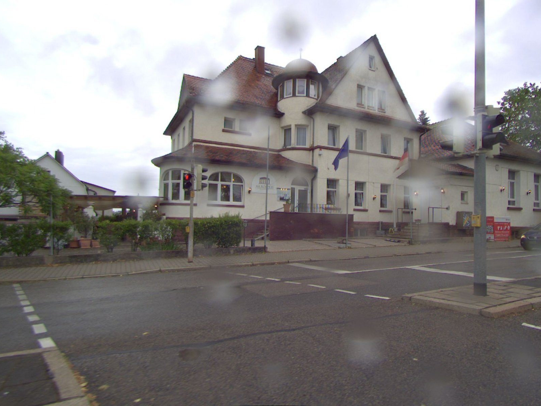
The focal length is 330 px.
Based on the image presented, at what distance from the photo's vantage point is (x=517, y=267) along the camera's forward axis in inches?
356

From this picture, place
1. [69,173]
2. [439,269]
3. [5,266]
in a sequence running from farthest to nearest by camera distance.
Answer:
[69,173], [5,266], [439,269]

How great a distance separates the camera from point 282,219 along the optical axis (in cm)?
1840

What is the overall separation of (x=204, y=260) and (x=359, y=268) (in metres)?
5.04

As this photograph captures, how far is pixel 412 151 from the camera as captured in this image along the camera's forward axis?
25.2 meters

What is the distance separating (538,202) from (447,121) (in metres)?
24.5

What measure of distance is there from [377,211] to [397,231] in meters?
3.11

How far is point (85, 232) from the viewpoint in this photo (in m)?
16.4

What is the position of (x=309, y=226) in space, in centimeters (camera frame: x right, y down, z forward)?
(224, 130, 1913)

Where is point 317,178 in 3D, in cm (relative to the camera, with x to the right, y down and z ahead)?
(300, -150, 2136)

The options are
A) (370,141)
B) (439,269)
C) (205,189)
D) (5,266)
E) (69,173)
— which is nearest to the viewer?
(439,269)

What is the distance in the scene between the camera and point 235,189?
65.8 ft

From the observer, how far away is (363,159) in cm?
2301

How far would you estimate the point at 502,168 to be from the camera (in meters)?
21.8

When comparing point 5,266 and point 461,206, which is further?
point 461,206

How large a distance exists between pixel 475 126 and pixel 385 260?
681 cm

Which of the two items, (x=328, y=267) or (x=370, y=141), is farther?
(x=370, y=141)

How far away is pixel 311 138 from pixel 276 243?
28.7ft

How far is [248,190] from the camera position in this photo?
65.0 feet

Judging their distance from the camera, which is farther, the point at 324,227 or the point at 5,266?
the point at 324,227

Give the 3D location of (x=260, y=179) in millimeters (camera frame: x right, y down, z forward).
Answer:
(-611, -1344, 20169)

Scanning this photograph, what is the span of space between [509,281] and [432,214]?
15.5m

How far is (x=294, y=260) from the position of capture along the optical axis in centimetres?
1198
